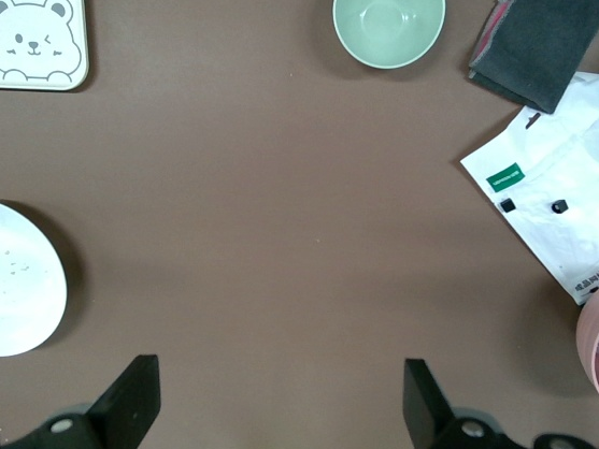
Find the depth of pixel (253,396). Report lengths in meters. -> about 0.619 metres
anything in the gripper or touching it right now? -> No, the two black jaws are open and empty.
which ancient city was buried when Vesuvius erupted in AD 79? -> Pompeii
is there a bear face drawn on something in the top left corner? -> Yes, there is
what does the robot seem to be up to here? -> Unclear, maybe tabletop pick-and-place
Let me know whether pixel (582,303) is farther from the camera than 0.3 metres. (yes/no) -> yes
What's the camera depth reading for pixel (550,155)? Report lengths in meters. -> about 0.508 metres
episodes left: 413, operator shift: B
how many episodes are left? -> 413 episodes
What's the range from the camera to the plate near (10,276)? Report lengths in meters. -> about 0.588 metres
